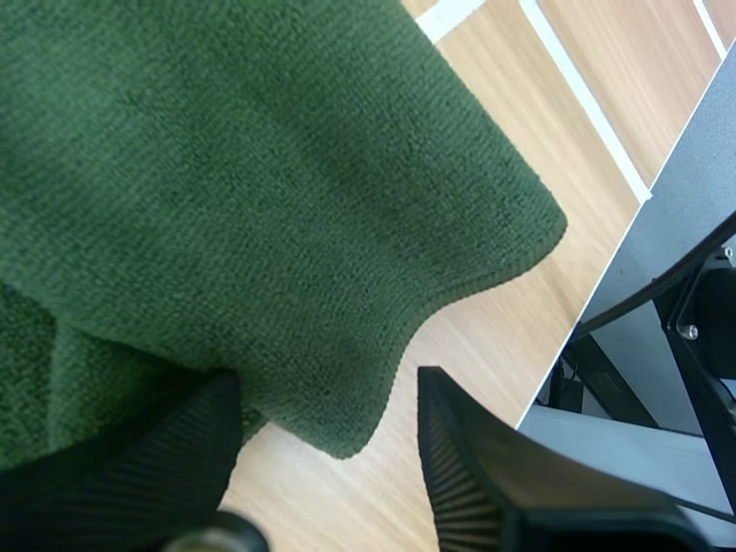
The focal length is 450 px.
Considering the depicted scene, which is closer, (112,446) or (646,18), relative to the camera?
(112,446)

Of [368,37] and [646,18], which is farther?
[646,18]

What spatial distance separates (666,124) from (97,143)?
0.29m

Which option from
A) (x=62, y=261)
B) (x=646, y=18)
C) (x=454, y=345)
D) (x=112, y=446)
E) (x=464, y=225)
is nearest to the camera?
(x=112, y=446)

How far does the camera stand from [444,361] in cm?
17.0

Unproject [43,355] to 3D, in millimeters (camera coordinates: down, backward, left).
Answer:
(16, -86, 65)

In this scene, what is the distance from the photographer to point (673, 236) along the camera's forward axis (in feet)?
2.40

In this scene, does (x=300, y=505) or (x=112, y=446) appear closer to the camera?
(x=112, y=446)

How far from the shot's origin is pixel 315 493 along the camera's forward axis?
0.14 meters

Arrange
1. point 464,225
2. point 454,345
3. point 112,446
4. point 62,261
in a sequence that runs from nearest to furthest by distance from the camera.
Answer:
point 112,446 < point 62,261 < point 464,225 < point 454,345

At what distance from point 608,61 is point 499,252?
178mm

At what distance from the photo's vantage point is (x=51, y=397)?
0.09 meters

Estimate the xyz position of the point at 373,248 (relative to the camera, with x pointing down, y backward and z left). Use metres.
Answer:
(-0.007, -0.130, 0.001)

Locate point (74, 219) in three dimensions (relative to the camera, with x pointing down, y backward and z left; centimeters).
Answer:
(-1.2, -10.0, 6.8)

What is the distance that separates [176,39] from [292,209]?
48mm

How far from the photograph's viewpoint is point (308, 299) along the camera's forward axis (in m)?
0.12

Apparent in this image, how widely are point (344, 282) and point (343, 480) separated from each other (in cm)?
6.8

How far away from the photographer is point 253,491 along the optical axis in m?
0.13

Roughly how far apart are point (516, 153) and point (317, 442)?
100mm

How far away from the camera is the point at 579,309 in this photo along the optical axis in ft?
0.69

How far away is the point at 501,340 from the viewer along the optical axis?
0.608 feet

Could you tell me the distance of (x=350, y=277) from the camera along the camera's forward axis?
0.423ft

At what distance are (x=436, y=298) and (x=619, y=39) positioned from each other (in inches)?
8.24
